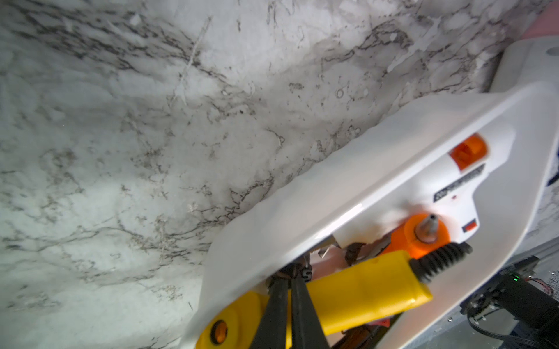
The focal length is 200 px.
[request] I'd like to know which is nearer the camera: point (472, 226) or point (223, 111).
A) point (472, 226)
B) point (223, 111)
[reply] B) point (223, 111)
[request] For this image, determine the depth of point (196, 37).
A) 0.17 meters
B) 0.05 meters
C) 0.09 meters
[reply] C) 0.09 meters
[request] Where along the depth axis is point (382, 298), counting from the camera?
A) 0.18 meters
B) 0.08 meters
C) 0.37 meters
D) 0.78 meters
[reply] B) 0.08 meters
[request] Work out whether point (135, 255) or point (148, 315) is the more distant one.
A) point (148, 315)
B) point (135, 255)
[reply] A) point (148, 315)
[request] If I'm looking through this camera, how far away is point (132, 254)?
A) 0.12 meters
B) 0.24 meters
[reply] A) 0.12 meters
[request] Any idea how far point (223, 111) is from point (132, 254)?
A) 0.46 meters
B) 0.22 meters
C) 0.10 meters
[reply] C) 0.10 meters
